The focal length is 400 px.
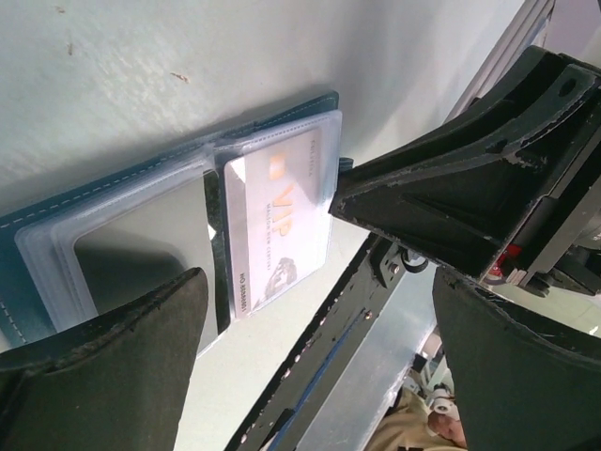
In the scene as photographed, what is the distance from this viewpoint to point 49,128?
109 mm

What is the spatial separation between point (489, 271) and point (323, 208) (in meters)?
0.09

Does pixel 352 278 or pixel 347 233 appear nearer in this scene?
pixel 347 233

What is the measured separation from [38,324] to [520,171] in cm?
18.9

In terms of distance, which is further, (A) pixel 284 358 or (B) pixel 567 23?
(B) pixel 567 23

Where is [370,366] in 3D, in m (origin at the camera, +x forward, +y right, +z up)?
(0.504, 0.089, -0.179)

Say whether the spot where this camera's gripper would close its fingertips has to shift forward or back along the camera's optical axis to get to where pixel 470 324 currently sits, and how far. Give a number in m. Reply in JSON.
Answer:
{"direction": "back", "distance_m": 0.041}

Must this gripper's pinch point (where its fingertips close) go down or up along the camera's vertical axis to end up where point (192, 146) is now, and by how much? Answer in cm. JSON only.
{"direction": "up", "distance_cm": 4.7}

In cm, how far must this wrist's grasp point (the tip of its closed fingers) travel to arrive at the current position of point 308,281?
12.1

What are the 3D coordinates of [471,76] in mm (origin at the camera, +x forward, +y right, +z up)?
(352, 154, 134)

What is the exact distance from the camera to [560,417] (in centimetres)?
6.6

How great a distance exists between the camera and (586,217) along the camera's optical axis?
0.17 metres

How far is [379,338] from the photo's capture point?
0.48 meters

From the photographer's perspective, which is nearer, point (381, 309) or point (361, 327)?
point (361, 327)

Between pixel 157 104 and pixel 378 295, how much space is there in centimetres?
30.7

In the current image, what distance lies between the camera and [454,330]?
0.12m

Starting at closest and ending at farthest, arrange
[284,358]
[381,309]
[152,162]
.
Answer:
[152,162] < [284,358] < [381,309]

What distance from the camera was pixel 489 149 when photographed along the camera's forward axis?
0.17 m

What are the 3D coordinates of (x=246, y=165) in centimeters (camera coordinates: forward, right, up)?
(15.6, -2.0, 2.3)

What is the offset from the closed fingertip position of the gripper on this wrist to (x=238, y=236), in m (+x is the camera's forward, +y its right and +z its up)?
(0.020, -0.033, 0.014)

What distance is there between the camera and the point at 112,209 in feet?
0.40

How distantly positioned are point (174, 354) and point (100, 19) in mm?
92

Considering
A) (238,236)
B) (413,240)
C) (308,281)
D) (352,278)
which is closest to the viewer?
(238,236)

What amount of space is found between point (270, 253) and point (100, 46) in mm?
111

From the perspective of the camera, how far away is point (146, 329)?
0.10 m

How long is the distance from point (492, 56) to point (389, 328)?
32.2 centimetres

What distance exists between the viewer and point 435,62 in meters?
0.28
